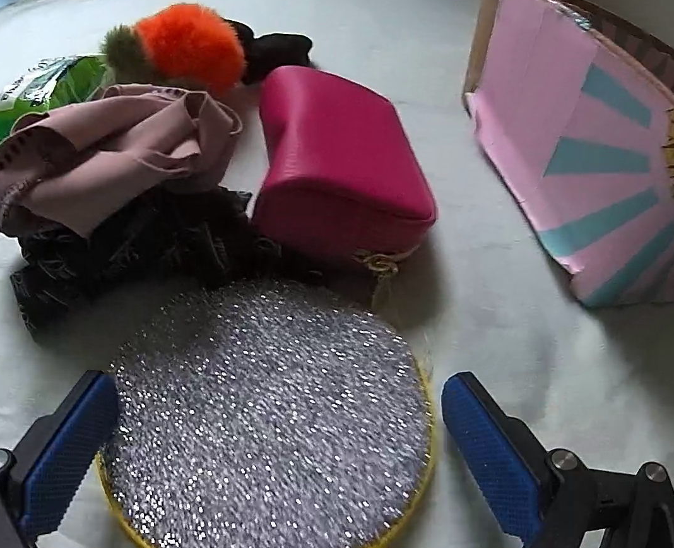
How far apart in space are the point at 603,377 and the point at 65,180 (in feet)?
0.631

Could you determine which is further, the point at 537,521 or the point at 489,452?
the point at 489,452

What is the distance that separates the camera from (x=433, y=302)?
133 millimetres

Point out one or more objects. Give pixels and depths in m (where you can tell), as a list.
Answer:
- black cloth (150, 238): 0.119 m
- orange furry toy (194, 43): 0.164 m
- pink cardboard box (623, 150)
- pink cloth (125, 150): 0.100 m
- magenta pouch (339, 163): 0.119 m

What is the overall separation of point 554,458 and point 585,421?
0.184 feet

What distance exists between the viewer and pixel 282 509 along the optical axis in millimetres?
86

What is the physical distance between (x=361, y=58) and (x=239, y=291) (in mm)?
199

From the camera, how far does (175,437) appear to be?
0.094 m

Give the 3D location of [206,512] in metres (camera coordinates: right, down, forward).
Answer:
(-0.031, 0.061, 0.083)

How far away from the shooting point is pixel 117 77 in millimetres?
153

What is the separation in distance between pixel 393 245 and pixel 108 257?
0.094 metres

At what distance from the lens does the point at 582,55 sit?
102mm

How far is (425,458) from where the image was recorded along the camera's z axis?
0.323ft

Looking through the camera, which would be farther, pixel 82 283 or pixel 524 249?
pixel 524 249

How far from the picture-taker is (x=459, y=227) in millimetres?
155

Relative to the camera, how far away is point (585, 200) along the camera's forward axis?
12.0 centimetres

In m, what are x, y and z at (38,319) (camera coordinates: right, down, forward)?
(-0.105, 0.017, 0.109)
